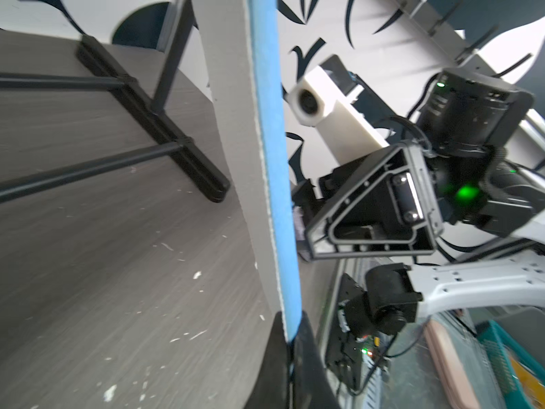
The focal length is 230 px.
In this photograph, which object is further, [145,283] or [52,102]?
[52,102]

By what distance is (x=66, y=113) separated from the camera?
1.212ft

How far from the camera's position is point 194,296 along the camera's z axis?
0.32 metres

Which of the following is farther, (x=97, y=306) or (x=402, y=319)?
(x=402, y=319)

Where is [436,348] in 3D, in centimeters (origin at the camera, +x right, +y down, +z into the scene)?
(40.2, 33.0, 54.3)

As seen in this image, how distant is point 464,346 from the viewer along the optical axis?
2.132ft

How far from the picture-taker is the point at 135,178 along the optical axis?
1.221 ft

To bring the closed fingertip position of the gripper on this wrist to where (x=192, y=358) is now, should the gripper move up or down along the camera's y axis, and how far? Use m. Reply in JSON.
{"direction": "down", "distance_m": 0.120}

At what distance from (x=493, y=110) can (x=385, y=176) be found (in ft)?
0.36

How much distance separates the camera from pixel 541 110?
16.61 inches

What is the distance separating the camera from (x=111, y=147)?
1.242 feet

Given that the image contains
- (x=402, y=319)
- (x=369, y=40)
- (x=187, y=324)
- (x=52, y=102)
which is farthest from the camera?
(x=369, y=40)

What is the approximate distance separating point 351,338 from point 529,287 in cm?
27.6

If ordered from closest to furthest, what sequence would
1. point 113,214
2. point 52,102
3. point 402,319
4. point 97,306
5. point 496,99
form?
point 496,99 < point 97,306 < point 113,214 < point 402,319 < point 52,102

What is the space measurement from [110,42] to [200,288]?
0.61m

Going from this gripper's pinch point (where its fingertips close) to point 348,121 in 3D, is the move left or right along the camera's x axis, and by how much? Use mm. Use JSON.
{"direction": "right", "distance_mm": 49}

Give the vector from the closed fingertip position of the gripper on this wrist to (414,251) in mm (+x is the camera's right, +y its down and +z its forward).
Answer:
(79, -21, 37)

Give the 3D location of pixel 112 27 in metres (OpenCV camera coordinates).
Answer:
(-0.375, -0.391, 0.550)

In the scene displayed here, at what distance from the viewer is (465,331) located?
71.3 cm

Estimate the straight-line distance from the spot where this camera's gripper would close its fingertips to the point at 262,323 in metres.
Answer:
0.28

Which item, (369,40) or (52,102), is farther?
(369,40)

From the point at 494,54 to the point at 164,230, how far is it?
68.0cm

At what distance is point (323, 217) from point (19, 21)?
64.4 centimetres

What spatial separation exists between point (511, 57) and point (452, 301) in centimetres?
46.0

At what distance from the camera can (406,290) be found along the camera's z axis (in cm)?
35.1

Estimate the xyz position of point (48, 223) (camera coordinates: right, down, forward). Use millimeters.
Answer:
(-252, 20, 275)

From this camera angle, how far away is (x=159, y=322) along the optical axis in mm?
280
